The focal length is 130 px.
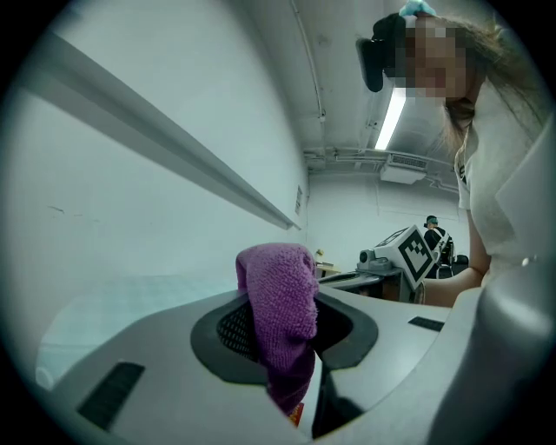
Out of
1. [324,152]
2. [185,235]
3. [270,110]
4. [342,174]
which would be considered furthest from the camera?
[342,174]

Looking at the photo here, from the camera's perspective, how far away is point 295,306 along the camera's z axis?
0.065 m

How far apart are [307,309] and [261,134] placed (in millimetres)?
1369

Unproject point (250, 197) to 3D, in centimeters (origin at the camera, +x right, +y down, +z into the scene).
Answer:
(-28.7, -24.6, 134.2)

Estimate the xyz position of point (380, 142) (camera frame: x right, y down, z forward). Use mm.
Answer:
(1655, -1287, 1618)

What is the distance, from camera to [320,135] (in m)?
2.172

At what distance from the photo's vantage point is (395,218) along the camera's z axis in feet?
8.117

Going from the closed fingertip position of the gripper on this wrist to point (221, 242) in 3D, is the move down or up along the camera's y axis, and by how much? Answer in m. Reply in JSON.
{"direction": "down", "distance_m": 0.125}

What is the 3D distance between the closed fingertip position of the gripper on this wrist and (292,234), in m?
2.745

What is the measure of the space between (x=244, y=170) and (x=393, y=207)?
341.2 cm

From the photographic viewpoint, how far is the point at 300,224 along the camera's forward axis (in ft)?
9.453

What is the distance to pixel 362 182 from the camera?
9.625 ft

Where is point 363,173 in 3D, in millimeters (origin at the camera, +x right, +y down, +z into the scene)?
(2235, -1254, 2967)

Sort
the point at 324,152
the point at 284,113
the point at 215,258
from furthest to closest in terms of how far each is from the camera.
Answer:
the point at 324,152
the point at 284,113
the point at 215,258

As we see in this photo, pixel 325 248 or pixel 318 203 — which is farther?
pixel 318 203

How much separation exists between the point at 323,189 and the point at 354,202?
828 mm

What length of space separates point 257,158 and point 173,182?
73.2 cm

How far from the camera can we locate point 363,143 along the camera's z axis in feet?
7.091

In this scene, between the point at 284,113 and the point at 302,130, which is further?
the point at 302,130

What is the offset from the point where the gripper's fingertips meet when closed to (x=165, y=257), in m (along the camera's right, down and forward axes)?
(-0.644, 0.153, 0.484)

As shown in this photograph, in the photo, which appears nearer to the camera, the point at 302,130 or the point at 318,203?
the point at 302,130

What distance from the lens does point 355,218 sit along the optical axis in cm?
281.1

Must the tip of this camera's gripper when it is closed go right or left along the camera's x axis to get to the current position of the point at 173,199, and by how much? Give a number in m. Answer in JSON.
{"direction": "left", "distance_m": 0.596}

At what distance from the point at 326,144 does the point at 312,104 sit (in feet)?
3.545

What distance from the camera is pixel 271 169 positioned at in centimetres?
138.4

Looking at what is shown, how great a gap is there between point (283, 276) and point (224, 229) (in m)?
1.069

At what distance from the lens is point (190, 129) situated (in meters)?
0.497
